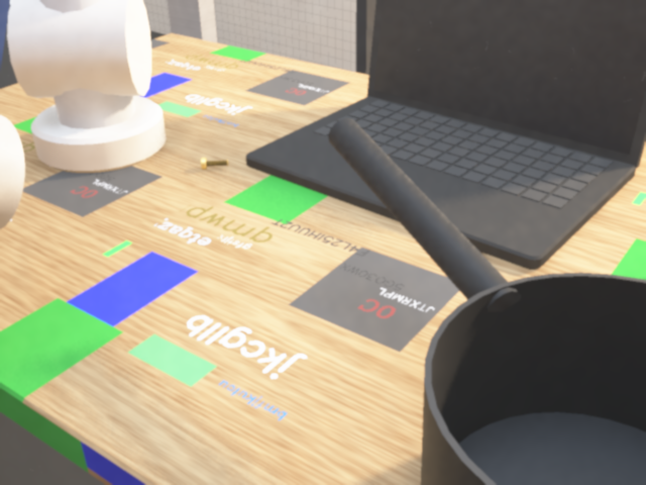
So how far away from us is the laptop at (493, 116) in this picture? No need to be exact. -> 749 mm
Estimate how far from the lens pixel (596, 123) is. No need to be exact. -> 685 mm
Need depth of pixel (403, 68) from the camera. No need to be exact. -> 799 mm
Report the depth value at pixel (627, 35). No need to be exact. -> 646 mm
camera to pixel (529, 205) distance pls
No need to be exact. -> 614 mm
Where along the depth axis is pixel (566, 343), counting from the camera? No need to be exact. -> 398 mm
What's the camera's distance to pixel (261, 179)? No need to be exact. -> 691 mm
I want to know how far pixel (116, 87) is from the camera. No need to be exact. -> 689 mm
